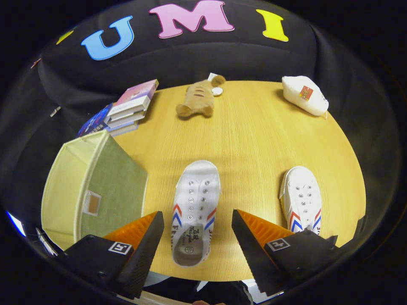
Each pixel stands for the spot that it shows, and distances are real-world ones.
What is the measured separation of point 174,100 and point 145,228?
0.57m

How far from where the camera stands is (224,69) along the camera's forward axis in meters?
0.58

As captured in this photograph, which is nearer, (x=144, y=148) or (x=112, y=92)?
(x=144, y=148)

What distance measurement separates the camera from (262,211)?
0.782 feet

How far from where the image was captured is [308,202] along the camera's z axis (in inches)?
7.28

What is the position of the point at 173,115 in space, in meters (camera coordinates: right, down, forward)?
(-0.107, -0.155, 0.479)

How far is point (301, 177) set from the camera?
0.735 ft

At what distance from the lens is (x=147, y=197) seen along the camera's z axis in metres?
0.30

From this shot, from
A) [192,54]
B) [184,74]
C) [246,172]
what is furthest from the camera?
[184,74]

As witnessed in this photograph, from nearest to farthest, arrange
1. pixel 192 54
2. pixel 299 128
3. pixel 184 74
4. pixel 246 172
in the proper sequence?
pixel 246 172
pixel 299 128
pixel 192 54
pixel 184 74

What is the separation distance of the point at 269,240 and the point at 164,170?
308 mm

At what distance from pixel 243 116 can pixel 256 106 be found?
3.14 inches

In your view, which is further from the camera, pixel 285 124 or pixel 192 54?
pixel 192 54

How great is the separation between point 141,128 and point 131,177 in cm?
27.1

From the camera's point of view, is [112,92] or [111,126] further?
[112,92]

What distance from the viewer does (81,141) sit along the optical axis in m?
0.22

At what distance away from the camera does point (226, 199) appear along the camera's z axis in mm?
271

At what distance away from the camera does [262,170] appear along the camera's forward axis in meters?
0.29

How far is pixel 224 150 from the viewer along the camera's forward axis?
34.6 centimetres

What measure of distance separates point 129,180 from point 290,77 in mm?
626

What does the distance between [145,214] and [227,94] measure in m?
0.54

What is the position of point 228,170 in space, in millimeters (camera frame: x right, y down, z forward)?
(56, 48, 311)

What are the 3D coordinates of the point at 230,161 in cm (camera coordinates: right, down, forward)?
(6.4, 2.4, 32.4)
